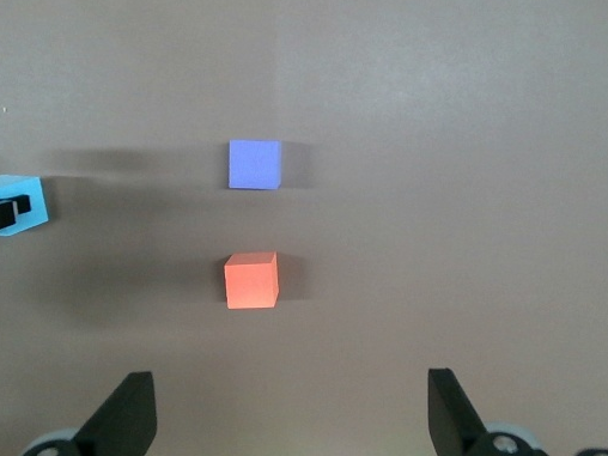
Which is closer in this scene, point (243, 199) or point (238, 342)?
point (243, 199)

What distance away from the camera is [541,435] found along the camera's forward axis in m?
0.717

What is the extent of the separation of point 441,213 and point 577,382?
1.127ft

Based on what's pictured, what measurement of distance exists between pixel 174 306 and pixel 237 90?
32.6 centimetres

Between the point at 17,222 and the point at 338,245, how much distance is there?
416 millimetres

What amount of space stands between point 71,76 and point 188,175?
0.204m

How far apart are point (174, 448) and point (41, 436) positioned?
21.0cm

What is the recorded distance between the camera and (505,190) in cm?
63.3

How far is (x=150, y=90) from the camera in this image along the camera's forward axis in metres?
0.624

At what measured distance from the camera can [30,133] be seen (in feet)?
2.116

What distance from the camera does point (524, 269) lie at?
0.658 metres

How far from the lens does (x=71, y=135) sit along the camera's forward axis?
0.643 meters

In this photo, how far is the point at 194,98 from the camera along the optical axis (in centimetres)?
62.4

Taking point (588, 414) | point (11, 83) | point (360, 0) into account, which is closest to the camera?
point (360, 0)

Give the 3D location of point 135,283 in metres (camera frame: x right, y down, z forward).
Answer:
(-0.245, 0.080, 0.688)

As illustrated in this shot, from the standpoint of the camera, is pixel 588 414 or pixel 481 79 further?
pixel 588 414

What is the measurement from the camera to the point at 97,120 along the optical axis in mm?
636

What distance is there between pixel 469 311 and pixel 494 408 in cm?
16.7

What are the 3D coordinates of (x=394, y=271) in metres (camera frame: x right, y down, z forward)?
(0.130, 0.062, 0.667)

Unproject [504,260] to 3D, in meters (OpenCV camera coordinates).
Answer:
(0.289, 0.046, 0.656)

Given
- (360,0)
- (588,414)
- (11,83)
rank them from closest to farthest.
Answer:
(360,0)
(11,83)
(588,414)

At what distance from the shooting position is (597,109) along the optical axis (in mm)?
602

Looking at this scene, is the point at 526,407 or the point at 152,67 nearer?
the point at 152,67
